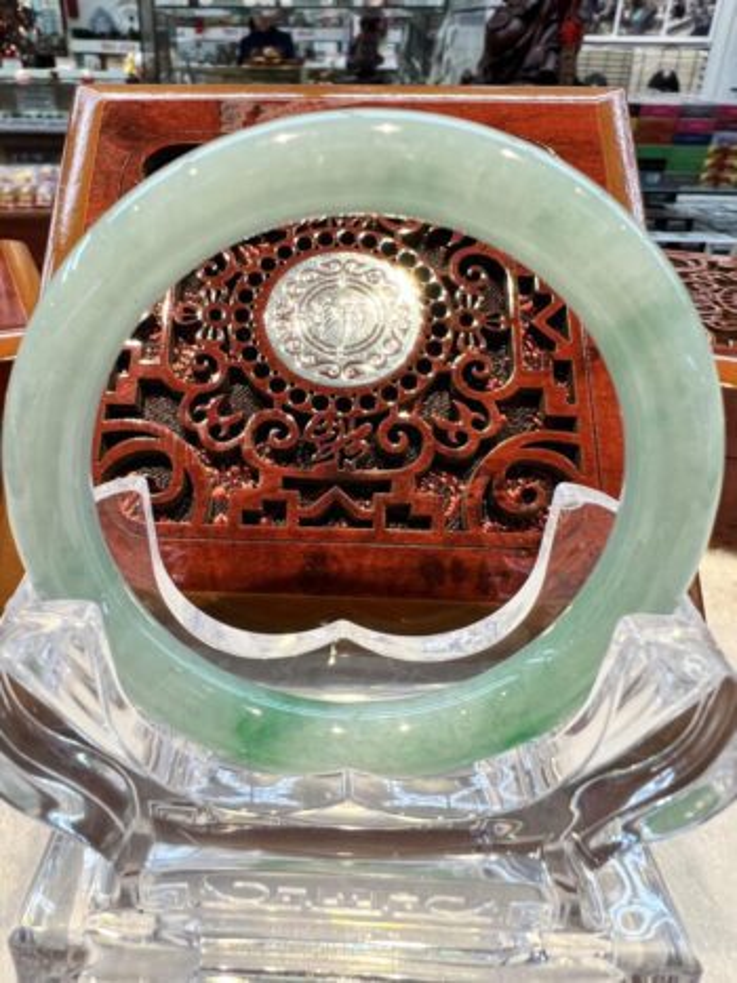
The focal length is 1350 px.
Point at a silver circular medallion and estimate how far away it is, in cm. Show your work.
Location: (344, 318)
Edge pixels: (264, 323), (422, 314)
Span in the image = √((422 − 264)² + (323 − 314)²) = 158 px
Real span ≈ 2.9 cm
Distance from the camera = focal length × real span ÷ span in the image = 1350 × 2.9 ÷ 158 = 24.8 cm
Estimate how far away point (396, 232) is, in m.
0.25
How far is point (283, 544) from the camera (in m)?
0.24
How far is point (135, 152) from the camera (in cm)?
25.3
